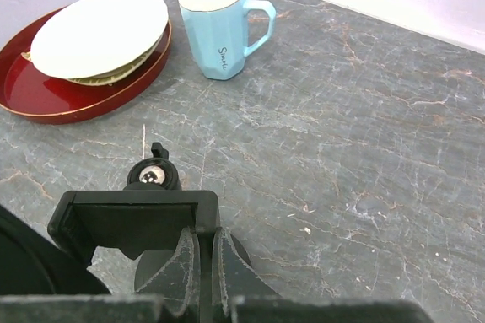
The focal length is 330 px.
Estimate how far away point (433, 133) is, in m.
0.372
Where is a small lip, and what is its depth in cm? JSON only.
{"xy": [17, 112], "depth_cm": 45.6}
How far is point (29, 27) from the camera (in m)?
0.578
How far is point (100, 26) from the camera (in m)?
0.513
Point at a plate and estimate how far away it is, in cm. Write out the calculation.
Position in the image: (101, 32)
Edges: (34, 63), (165, 4)
Span in pixels = √((165 − 34)² + (63 − 4)²) = 144 px
Actual span ≈ 20.4 cm
Distance = focal length × actual span / span in pixels = 330 × 20.4 / 144 = 46.7 cm
